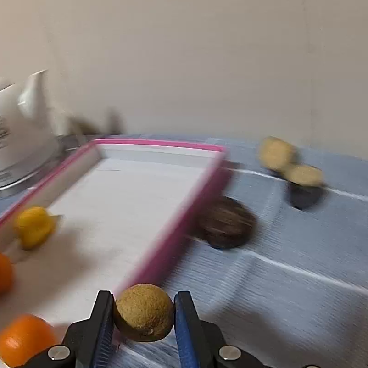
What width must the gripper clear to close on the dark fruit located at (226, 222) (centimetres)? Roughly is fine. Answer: 4 centimeters.
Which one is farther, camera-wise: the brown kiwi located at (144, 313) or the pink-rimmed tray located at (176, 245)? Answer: The pink-rimmed tray.
